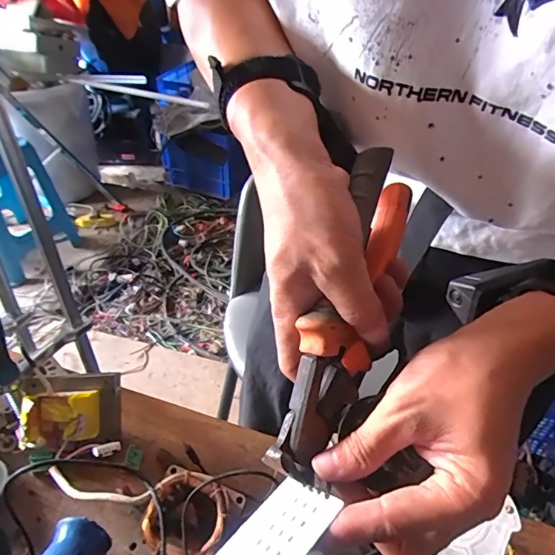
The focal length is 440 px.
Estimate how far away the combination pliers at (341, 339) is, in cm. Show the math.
Edges: (383, 147), (303, 465)
True size across the line of sight ≈ 18.9 cm
Size in pixels = √((383 - 303)² + (465 - 147)²) = 328 px
Distance from the camera = focal length × true size / size in pixels = 440 × 18.9 / 328 = 25.4 cm
